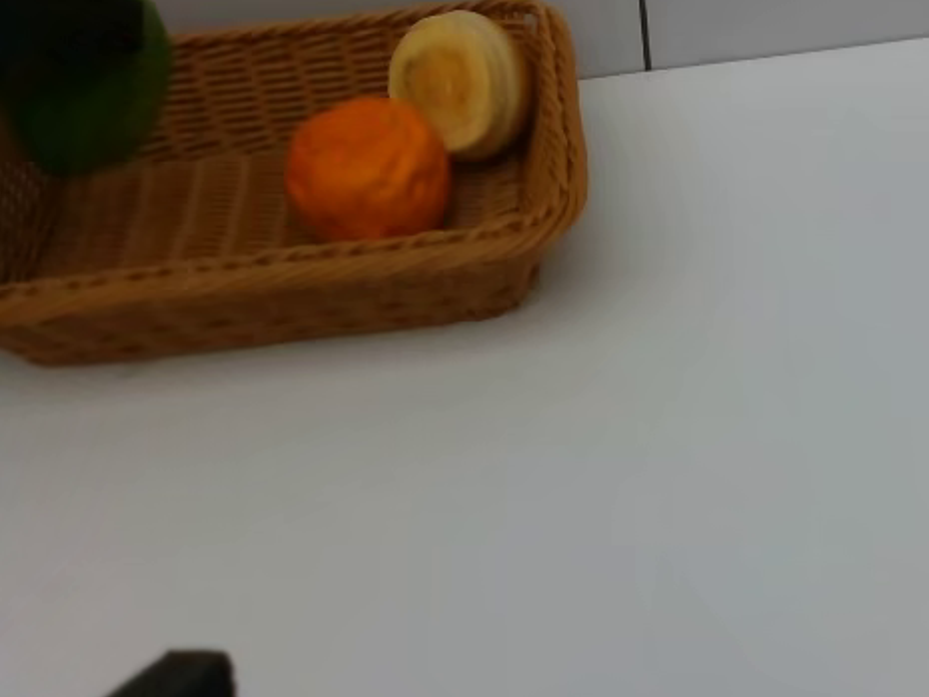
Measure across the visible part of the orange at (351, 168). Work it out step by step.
Physical span ~ 7.1 cm
Edges: (286, 168), (448, 168)
Apparent span = 448 - 286 = 162 px
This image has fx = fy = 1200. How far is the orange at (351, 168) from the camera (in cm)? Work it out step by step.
Depth = focal length * physical span / apparent span = 1200 * 7.1 / 162 = 52.6 cm
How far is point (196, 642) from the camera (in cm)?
43.9
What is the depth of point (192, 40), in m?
0.597
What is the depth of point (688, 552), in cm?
44.9
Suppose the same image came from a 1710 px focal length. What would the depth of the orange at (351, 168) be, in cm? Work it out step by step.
Depth = focal length * physical span / apparent span = 1710 * 7.1 / 162 = 74.9 cm
